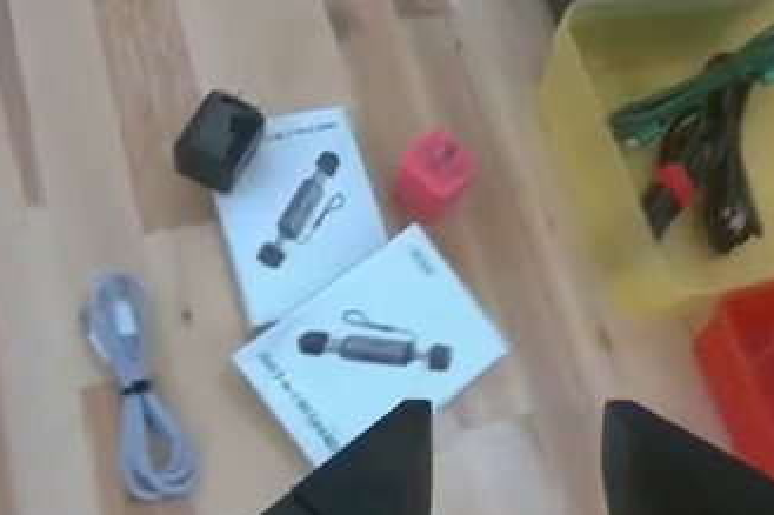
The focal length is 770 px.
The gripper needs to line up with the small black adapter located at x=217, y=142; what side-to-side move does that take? left 4.9 inches
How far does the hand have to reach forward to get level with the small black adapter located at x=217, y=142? roughly 11.2 inches
